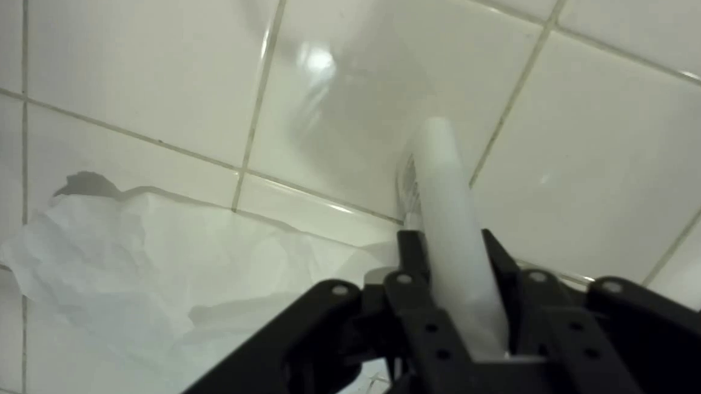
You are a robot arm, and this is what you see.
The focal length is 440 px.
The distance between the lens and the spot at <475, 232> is 15 centimeters.
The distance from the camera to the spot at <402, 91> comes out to 20 centimeters.
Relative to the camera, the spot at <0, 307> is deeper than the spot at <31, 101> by 6 centimeters.
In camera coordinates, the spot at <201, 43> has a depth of 20 centimeters.
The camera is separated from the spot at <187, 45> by 20 centimeters.
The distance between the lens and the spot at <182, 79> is 21 centimeters.
